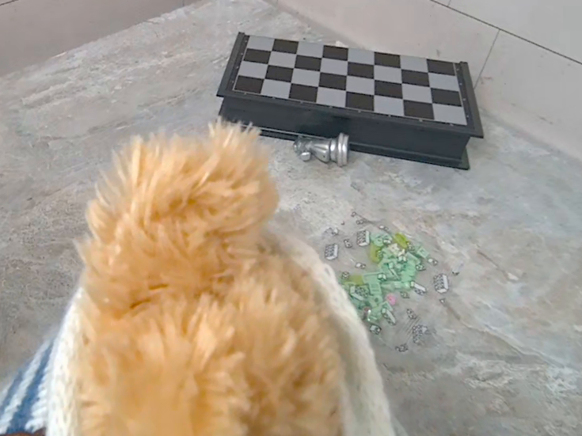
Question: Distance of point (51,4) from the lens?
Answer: 62.9 cm

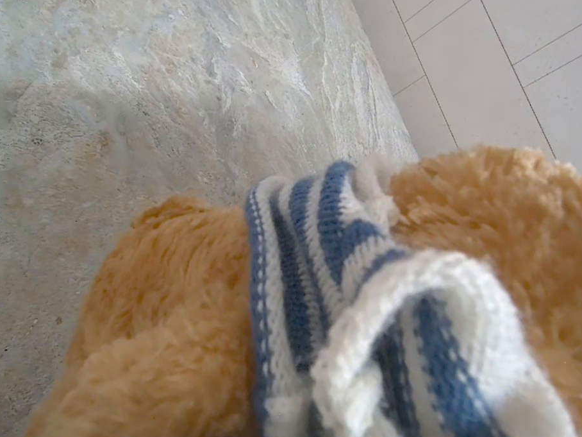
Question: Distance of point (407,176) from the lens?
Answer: 10.6 cm

